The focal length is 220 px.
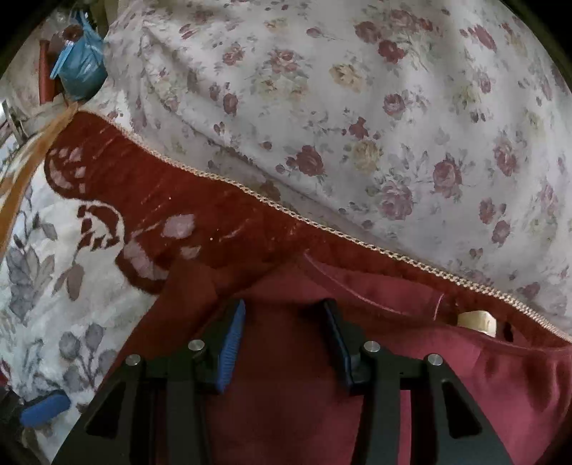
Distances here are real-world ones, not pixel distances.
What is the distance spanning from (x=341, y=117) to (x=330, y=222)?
9.1 cm

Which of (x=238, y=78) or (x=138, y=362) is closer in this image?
(x=138, y=362)

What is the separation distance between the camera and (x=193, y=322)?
10.4cm

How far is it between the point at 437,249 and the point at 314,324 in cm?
12.7

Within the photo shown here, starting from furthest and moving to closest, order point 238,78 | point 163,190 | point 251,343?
point 163,190
point 238,78
point 251,343

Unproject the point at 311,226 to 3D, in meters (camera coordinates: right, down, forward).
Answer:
(0.026, -0.018, 0.193)

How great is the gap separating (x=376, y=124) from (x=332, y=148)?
40 mm

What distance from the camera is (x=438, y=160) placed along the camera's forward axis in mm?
119

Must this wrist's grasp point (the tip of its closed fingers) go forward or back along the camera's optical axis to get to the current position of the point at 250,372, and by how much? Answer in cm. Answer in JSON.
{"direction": "back", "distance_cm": 4.6}

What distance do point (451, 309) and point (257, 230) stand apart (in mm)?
177

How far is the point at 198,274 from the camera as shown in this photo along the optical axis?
0.126 metres

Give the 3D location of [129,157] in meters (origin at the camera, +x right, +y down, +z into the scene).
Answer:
(-0.212, -0.123, 0.232)

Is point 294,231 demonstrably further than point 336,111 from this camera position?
Yes

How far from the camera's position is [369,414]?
0.152 feet

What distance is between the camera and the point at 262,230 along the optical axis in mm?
187

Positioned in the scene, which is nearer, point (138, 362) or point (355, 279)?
point (138, 362)

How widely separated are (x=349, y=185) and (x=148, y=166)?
0.245 m

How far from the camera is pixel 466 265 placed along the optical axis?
0.140 metres

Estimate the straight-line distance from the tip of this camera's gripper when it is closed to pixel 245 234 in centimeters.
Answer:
7.7

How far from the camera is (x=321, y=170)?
0.547 ft

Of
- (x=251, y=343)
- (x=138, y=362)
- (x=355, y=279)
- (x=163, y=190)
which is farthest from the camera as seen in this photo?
(x=163, y=190)

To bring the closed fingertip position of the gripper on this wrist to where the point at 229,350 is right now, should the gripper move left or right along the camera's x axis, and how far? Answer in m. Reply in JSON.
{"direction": "left", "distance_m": 0.022}

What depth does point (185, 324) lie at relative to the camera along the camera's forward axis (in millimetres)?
102

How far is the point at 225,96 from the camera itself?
0.560ft

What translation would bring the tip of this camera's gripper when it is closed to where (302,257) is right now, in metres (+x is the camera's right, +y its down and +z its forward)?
(0.011, -0.030, 0.002)

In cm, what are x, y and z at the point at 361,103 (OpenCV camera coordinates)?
(5.8, -10.5, 12.8)

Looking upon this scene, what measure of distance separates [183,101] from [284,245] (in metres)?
0.201
